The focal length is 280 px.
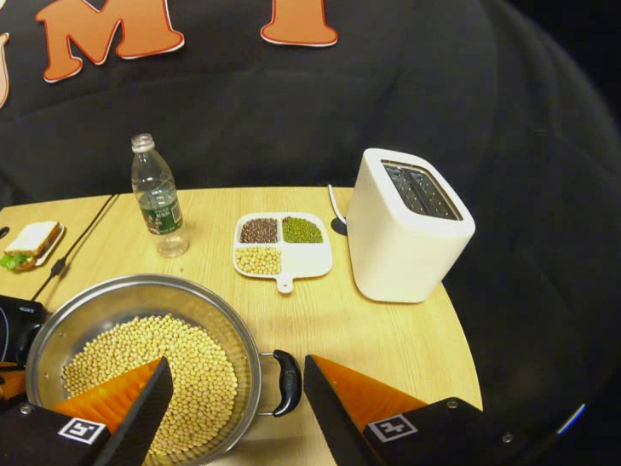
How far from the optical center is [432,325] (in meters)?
0.372

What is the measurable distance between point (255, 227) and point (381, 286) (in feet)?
0.788

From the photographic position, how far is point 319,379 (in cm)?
12.6

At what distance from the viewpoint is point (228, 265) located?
1.370 ft

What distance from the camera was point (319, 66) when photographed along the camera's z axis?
0.504 metres

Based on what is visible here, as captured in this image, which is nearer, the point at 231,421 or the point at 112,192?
the point at 231,421

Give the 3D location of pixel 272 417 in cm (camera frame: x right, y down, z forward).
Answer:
(-2.6, 22.4, 24.1)

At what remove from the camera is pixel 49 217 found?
46.1 centimetres

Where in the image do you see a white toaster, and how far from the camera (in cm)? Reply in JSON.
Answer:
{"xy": [405, 226], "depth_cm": 30.0}

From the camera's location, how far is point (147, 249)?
16.61 inches

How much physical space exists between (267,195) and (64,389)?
54.6 cm

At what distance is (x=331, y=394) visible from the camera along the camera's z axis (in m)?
0.106

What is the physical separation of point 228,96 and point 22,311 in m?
0.585

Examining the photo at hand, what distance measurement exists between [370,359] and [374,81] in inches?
23.82

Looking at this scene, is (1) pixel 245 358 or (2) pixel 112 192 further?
(2) pixel 112 192

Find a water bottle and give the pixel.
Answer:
(158, 204)

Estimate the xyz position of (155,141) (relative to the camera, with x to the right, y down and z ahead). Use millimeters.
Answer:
(-336, -253, 548)

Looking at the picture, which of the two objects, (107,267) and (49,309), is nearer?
(49,309)

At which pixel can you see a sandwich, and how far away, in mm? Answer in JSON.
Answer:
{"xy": [31, 244], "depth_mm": 336}

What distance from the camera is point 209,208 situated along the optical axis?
0.538 metres
